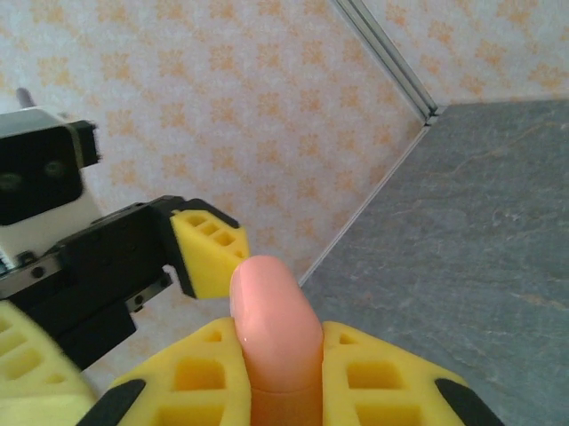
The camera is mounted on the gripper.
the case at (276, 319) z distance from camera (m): 0.079
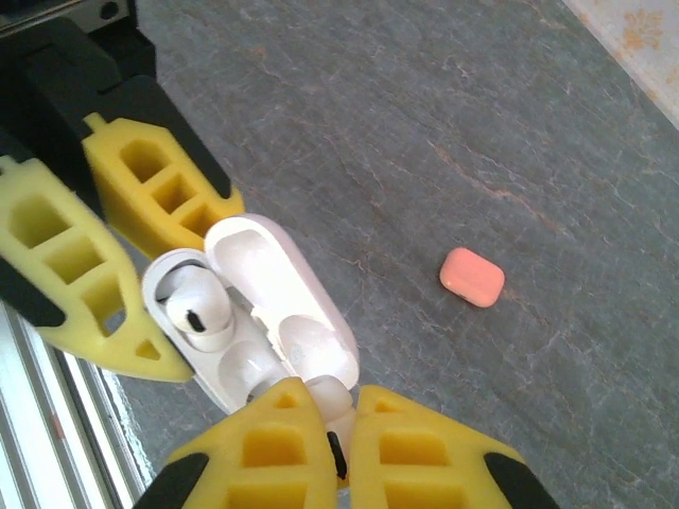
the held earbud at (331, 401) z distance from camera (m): 0.084
